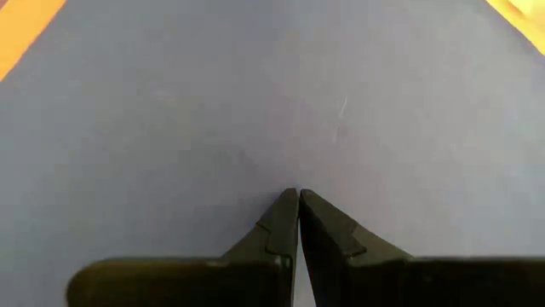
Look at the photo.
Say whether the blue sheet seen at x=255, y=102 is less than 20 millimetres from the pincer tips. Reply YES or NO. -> NO
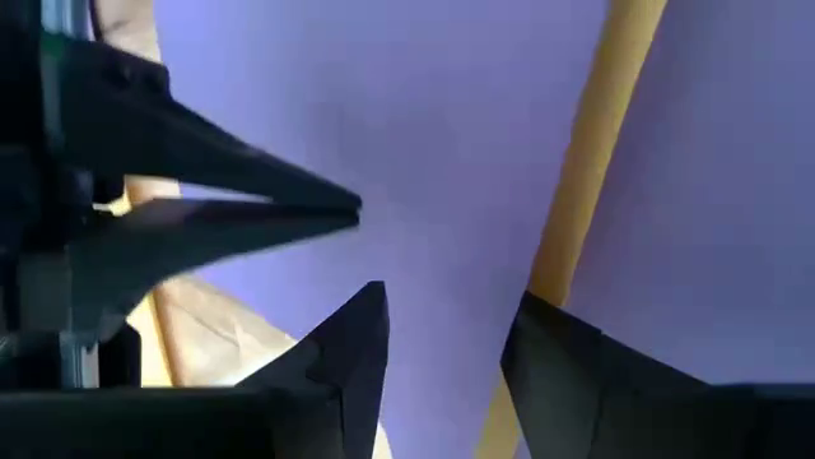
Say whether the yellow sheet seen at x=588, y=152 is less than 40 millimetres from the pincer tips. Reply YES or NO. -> NO
